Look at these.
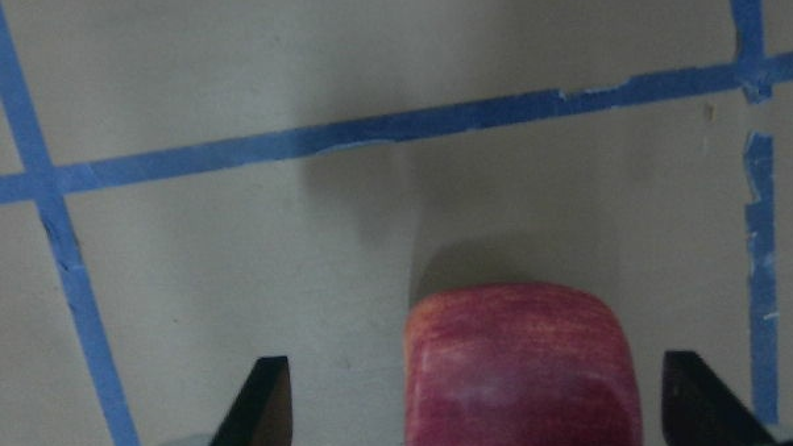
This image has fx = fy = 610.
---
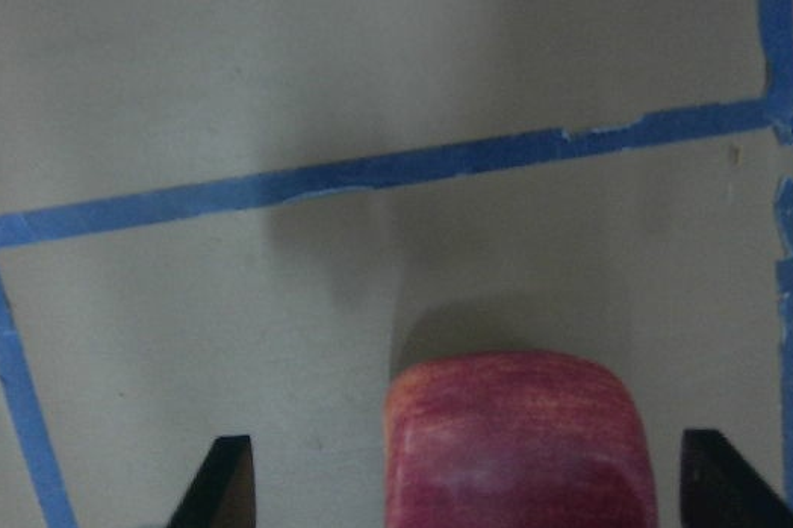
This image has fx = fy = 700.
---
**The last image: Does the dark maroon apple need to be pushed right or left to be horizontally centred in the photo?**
left

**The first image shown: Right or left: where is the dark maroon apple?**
right

